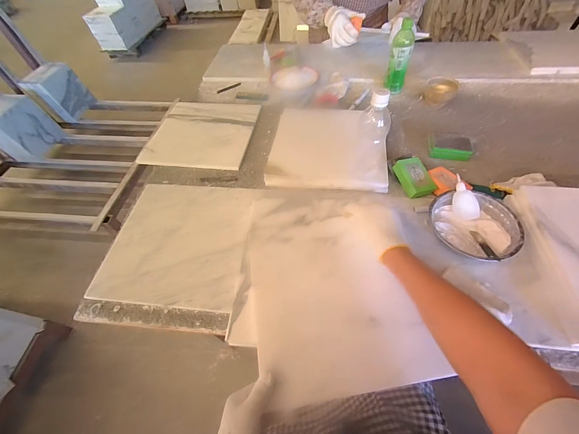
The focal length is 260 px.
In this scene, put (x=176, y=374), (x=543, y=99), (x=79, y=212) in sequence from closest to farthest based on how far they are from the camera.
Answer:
(x=543, y=99) → (x=176, y=374) → (x=79, y=212)

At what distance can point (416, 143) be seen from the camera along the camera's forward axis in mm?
730

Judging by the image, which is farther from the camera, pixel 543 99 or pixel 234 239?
pixel 543 99

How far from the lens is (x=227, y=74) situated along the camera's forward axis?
38.99 inches

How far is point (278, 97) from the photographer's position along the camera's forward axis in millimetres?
887

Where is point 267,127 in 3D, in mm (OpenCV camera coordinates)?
(-69, -276, 807)

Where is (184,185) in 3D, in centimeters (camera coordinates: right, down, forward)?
(-26.8, -8.1, 66.9)

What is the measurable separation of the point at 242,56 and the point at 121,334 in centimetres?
133.1

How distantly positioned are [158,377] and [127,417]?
168 millimetres

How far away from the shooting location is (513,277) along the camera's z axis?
20.25 inches

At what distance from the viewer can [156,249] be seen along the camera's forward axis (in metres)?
0.559

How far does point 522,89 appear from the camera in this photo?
2.763ft

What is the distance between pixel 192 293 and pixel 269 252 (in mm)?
169

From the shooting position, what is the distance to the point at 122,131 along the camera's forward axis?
1.911m

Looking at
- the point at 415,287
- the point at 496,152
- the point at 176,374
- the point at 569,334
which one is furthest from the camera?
the point at 176,374

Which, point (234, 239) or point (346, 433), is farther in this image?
point (234, 239)

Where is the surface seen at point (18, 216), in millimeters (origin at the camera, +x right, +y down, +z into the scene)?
(-1485, -1, 1433)

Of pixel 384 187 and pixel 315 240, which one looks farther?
pixel 384 187

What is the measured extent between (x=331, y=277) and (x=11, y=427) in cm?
135.6

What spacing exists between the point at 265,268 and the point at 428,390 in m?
0.372

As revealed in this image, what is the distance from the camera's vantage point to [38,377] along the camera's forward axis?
105.1cm

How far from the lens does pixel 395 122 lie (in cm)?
78.5

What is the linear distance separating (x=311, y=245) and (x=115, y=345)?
3.961 feet
